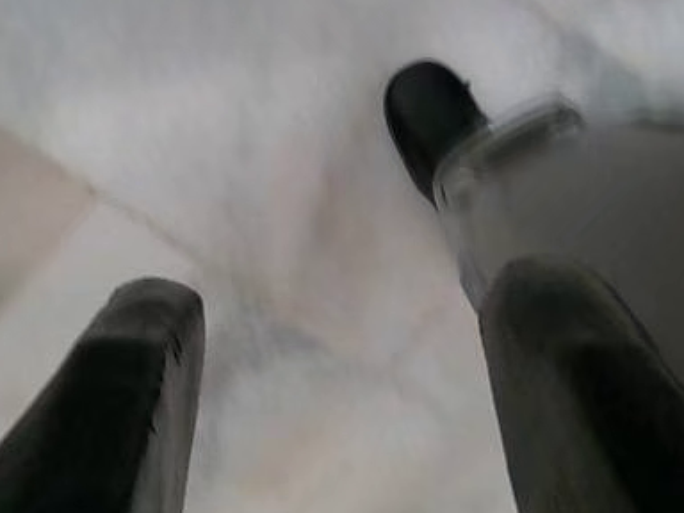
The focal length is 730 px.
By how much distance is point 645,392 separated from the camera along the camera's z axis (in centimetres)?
7.0

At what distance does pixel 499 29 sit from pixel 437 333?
0.251 meters

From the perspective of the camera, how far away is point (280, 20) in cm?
58.5

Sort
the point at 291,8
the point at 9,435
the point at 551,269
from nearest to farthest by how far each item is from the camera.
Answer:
the point at 9,435
the point at 551,269
the point at 291,8

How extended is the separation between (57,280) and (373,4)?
35.8 centimetres

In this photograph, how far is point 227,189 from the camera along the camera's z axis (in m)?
0.610

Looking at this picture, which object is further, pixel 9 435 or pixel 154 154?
pixel 154 154

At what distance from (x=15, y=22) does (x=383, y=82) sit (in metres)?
0.312

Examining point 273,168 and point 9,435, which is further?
point 273,168

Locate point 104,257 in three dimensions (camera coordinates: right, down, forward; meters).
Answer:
(-0.209, 0.001, 0.626)

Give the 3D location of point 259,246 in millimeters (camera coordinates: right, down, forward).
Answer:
(-71, -8, 617)

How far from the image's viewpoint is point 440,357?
625 mm

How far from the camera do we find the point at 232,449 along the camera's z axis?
25.82 inches

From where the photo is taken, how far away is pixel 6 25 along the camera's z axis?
1.948 feet

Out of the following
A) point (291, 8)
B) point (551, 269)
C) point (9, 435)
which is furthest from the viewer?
point (291, 8)

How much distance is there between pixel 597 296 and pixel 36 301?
2.057ft

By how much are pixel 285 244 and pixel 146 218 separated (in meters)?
0.122

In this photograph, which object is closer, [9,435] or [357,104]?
[9,435]

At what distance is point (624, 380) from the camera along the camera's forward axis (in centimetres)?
7.1

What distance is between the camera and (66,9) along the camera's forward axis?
589 millimetres

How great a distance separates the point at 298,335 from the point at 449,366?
13.2 cm

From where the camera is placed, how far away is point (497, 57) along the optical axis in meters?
0.584

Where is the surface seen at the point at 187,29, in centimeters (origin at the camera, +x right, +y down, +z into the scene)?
(-12.6, -18.5, 58.8)
